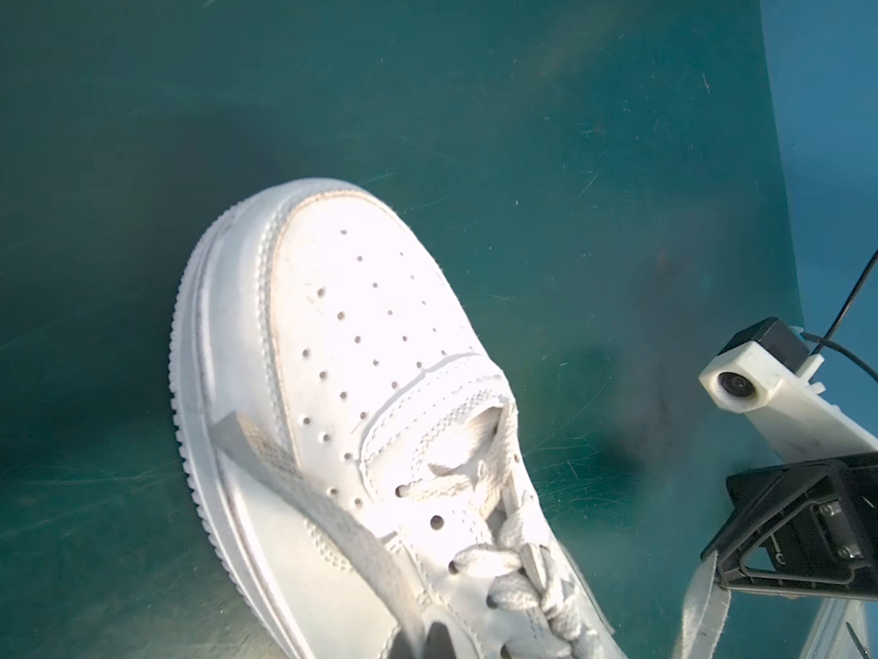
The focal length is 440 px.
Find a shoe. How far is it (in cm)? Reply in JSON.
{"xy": [346, 410], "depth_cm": 11.9}
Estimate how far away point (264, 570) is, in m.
0.127
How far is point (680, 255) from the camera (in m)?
0.335
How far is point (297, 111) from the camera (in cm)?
17.0
